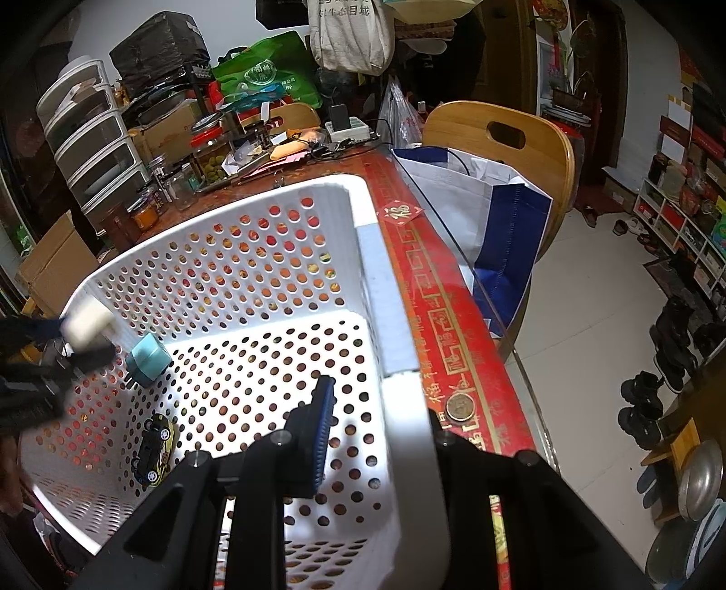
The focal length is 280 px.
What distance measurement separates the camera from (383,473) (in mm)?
154

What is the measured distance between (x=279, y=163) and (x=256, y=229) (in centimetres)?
43.9

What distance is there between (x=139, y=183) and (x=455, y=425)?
2.942 ft

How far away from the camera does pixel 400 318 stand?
8.5 cm

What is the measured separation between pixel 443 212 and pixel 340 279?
13.44 inches

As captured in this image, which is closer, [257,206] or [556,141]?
[257,206]

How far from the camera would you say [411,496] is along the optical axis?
56 millimetres

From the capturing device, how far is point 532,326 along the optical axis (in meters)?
1.044

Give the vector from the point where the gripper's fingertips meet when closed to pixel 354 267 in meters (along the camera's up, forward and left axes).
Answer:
(0.069, 0.074, 0.005)

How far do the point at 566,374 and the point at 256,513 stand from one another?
47.62 inches

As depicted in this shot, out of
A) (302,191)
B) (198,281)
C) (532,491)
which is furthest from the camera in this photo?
(198,281)

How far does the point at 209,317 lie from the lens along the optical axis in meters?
0.235

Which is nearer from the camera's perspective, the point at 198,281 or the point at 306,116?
the point at 198,281

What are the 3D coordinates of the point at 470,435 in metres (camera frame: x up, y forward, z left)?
(-0.085, 0.168, -0.076)

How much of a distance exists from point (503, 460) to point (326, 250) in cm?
17.4

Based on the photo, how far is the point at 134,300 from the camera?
0.688 feet

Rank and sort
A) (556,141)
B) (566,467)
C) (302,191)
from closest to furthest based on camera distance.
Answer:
(302,191) < (556,141) < (566,467)

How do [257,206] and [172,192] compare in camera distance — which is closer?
[257,206]

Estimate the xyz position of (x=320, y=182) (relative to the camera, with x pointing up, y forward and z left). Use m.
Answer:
(0.081, 0.161, 0.025)

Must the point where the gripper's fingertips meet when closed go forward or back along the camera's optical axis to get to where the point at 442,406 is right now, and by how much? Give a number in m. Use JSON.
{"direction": "forward", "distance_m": 0.055}

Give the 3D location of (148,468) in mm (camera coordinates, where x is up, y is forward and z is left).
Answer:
(-124, 147, 168)

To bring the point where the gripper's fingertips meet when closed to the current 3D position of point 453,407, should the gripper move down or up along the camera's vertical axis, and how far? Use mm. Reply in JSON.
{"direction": "down", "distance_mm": 30}

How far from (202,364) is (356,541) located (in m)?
0.202

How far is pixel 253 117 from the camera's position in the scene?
0.845 metres

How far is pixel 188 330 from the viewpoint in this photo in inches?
9.75

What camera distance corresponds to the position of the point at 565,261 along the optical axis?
124.3 centimetres

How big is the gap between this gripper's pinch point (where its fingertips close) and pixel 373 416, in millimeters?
61
